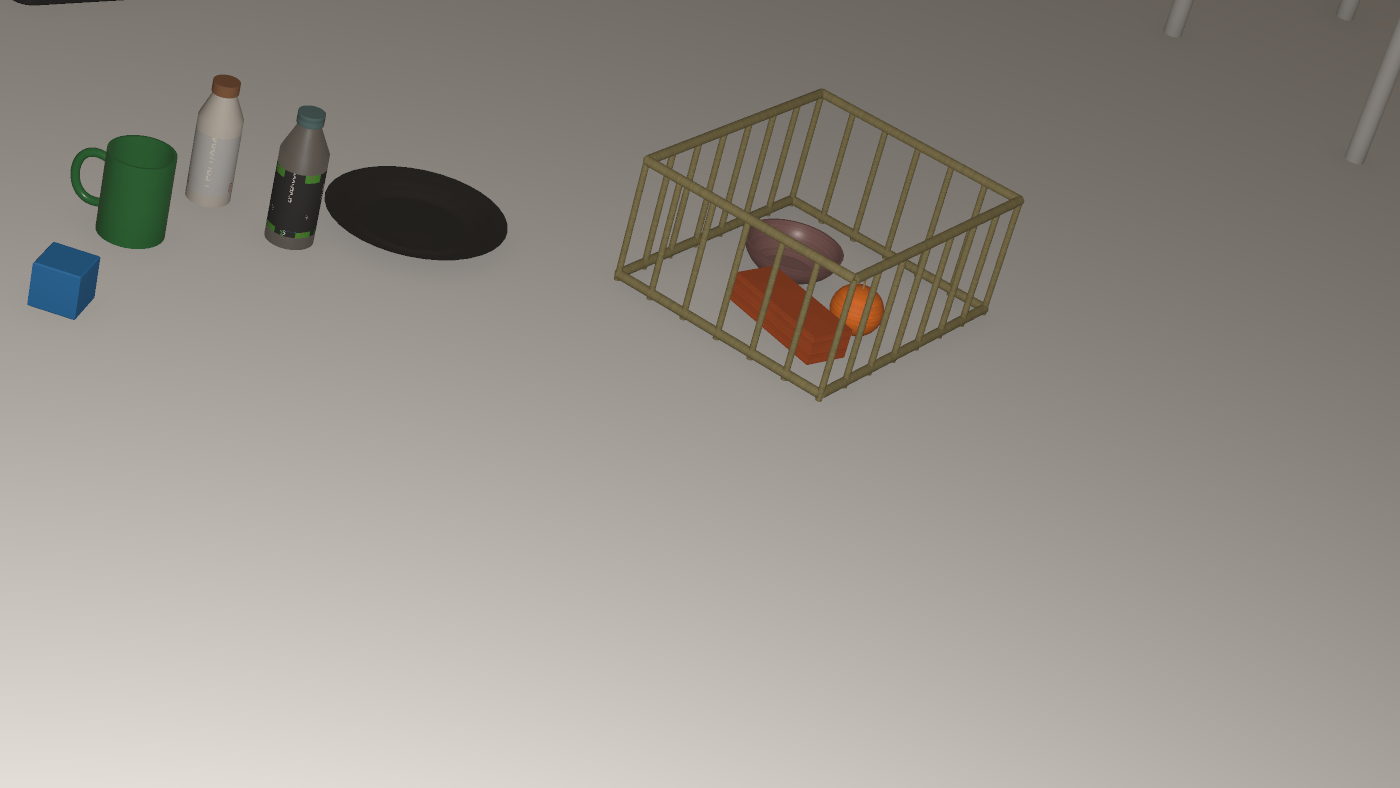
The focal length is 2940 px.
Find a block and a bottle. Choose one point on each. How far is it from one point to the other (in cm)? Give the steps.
Block: pixel (63, 280), depth ≈ 294.2 cm
Bottle: pixel (299, 182), depth ≈ 314.0 cm
Difference across the image ≈ 23.7 cm
Depth difference = 314.0 - 294.2 = 19.8 cm
Straight-line distance = √(difference across the image² + depth difference²) = √(23.7² + 19.8²) = 30.9 cm
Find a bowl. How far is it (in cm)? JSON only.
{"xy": [791, 260], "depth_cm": 342.5}
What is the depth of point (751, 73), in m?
3.85
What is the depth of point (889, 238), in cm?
347.6
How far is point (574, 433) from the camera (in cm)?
300.4
